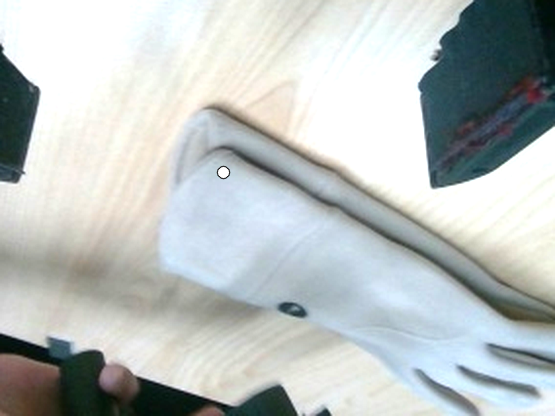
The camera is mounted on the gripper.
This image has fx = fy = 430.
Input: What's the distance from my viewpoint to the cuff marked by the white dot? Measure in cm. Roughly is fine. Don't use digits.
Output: Seventeen centimetres.
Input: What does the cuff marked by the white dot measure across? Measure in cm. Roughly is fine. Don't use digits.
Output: Six centimetres.
